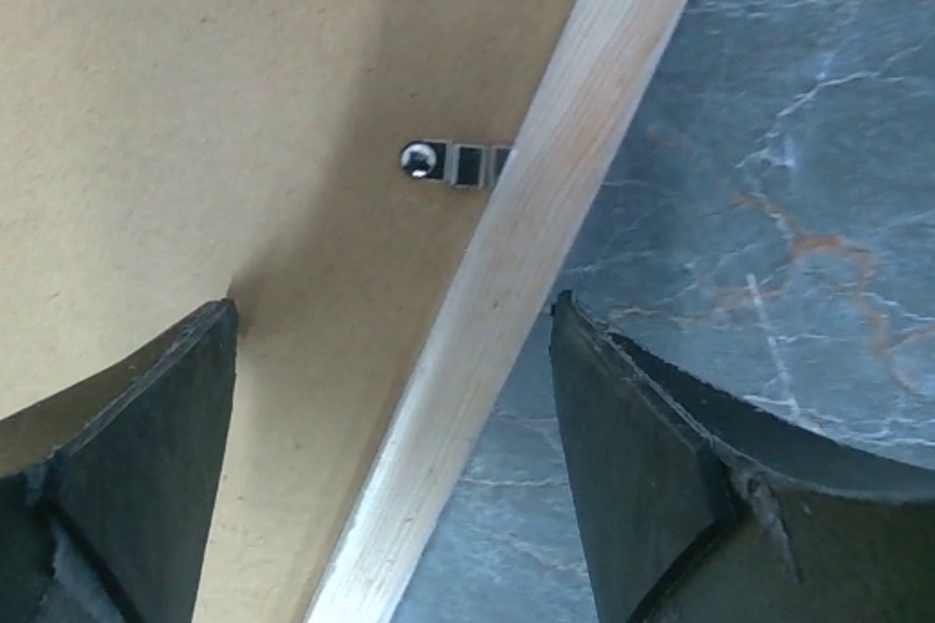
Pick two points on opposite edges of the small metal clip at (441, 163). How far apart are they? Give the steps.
Actual size ~ 2.0 cm
Opposite edges: (399, 159), (503, 169)
Apparent size = sqrt((503 - 399)**2 + (169 - 159)**2) = 104 px
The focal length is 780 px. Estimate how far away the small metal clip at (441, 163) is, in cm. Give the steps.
Distance from the camera = focal length * actual size / apparent size = 780 * 2.0 / 104 = 15.0 cm
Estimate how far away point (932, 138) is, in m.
0.143
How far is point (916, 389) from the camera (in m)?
0.154
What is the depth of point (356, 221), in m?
0.153
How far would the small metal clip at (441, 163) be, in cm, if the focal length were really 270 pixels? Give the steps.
Distance from the camera = focal length * actual size / apparent size = 270 * 2.0 / 104 = 5.2 cm
